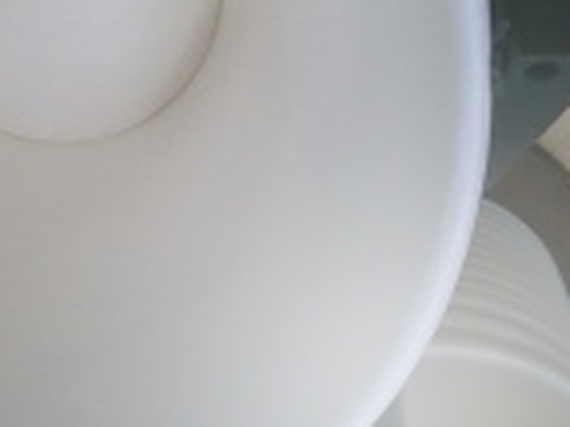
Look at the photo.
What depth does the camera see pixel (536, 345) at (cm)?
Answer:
~17.3 cm
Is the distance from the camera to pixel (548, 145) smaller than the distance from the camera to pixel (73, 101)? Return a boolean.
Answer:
false
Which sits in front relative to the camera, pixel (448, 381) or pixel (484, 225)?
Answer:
pixel (448, 381)
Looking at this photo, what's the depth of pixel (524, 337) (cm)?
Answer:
~17.2 cm
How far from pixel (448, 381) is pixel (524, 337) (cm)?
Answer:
~2.2 cm
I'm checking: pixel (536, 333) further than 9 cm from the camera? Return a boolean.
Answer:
true
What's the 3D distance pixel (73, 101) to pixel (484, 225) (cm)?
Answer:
~11.3 cm
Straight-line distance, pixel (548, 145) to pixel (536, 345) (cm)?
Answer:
~6.9 cm
